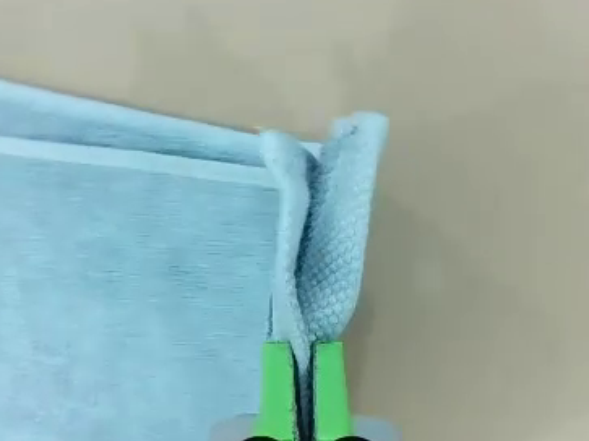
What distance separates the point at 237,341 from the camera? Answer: 24.5 centimeters
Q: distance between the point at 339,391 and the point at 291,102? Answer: 14.4 centimeters
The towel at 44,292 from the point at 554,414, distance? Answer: 24.2 centimeters
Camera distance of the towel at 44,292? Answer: 24.3 centimeters
